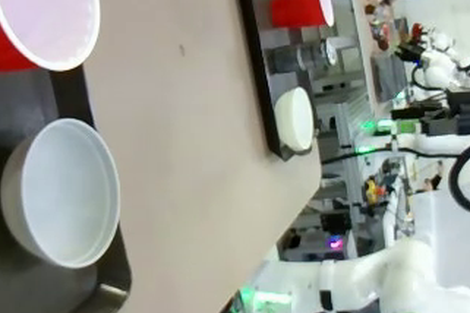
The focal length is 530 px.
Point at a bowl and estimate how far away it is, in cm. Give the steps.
Pixel: (60, 189)
Edges: (60, 120), (60, 265)
Apparent size = 265 − 120 = 145 px
True size ≈ 11.1 cm
Distance = focal length × true size ÷ apparent size = 530 × 11.1 ÷ 145 = 40.6 cm
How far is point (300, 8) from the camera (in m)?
1.00
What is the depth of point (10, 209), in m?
0.36
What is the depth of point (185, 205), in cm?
66.3
